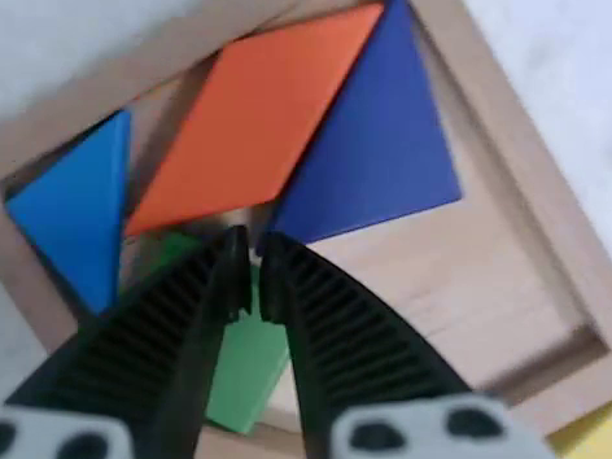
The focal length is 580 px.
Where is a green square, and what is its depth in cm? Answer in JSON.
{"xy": [245, 364], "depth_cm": 13.5}
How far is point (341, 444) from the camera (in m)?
0.07
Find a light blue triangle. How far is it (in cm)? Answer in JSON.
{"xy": [83, 208], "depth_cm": 13.2}
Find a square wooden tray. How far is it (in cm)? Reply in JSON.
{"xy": [497, 118], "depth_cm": 12.8}
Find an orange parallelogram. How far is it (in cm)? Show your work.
Position in the image: (265, 118)
Endpoints: (201, 90), (305, 149)
Size in the image = sqrt((305 - 201)**2 + (149 - 90)**2) = 120 px
Real size ~ 2.6 cm
Depth = focal length * real size / size in the image = 580 * 2.6 / 120 = 12.6 cm
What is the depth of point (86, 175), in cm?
13.1
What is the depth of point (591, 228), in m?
0.13
